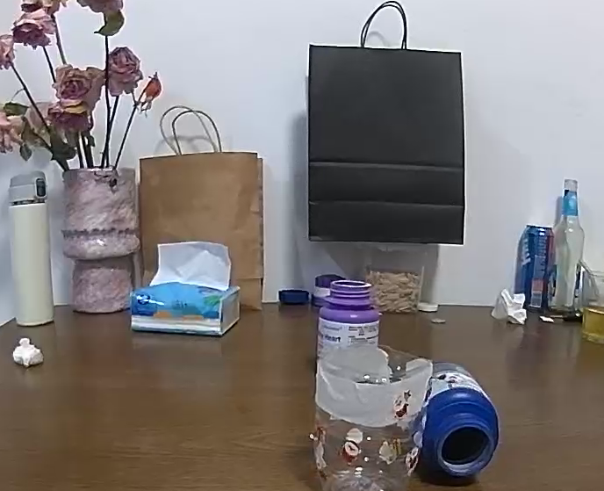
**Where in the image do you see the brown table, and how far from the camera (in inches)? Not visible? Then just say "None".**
column 124, row 469, 13.5 inches

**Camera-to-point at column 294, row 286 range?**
Roughly 39.0 inches

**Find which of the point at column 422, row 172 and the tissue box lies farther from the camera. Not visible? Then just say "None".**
The point at column 422, row 172

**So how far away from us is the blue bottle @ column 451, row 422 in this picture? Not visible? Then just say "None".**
Roughly 13.2 inches

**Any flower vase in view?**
Yep

